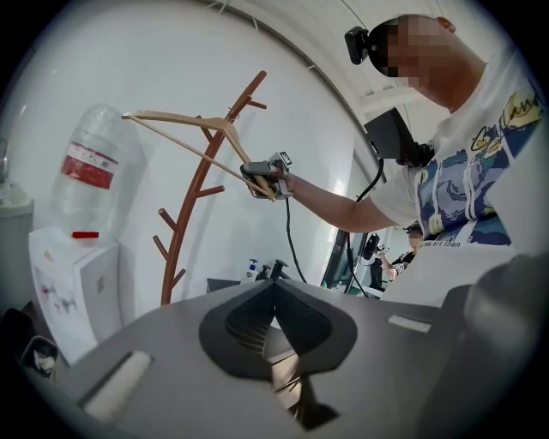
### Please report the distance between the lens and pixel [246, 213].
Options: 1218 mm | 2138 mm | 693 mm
693 mm

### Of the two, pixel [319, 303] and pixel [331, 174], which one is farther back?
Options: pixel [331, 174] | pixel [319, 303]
pixel [331, 174]

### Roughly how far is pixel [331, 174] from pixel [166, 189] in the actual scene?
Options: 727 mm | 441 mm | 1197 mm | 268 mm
1197 mm

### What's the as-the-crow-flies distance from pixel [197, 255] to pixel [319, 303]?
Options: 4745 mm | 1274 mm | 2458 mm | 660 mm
660 mm

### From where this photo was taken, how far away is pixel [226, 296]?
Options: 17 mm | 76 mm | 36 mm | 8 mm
76 mm

